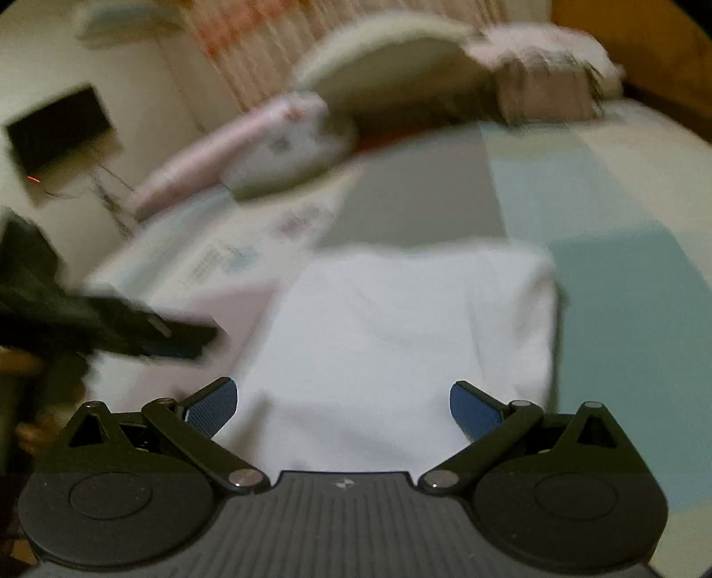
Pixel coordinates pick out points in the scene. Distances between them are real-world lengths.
**I'd like to know the distance between point x=367, y=150 and point x=562, y=284. No need to be exact. Write numbers in words.**
fifty-nine centimetres

**Work out how far point x=114, y=211 is from the camera's viewpoint. No need to be exact. Write numbers in words.**
one hundred seventy-one centimetres

**Tell me the distance from the viewpoint to point x=451, y=37. No need to be exact. Write numbers in words.**
forty-seven centimetres

**Report the depth value at point x=121, y=286. No need to be exact. Write numbers in words.**
sixty-nine centimetres

**the depth at point x=562, y=284? No need to be exact. Write numbers in words.**
twenty-one centimetres

**quick check: point x=367, y=150 or point x=546, y=303 closer to cam?**
point x=546, y=303

**Please tell me the depth of point x=524, y=216 as seen from the camera. No need to be exact. Write numbers in words.**
twenty-nine centimetres

**I'm wondering how far point x=451, y=37 is from point x=546, y=303. No need to be exact. Write numbers in words.**
sixty-one centimetres

